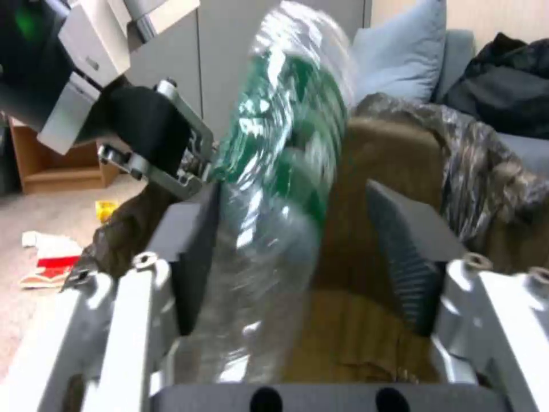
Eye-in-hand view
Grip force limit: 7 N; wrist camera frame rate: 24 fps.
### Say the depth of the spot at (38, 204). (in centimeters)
123.6

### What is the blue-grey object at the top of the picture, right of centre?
A cushion

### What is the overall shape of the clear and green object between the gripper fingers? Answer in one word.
Cylindrical

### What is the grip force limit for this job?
The grip force limit is 7 N.

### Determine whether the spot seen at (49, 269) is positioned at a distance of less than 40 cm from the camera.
No.

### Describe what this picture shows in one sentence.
A robot gripper is open around a clear plastic item with a green band, in front of a bin lined with a dark plastic bag, with another robot arm at the upper left.

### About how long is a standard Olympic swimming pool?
An Olympic swimming pool is 50 metres long.

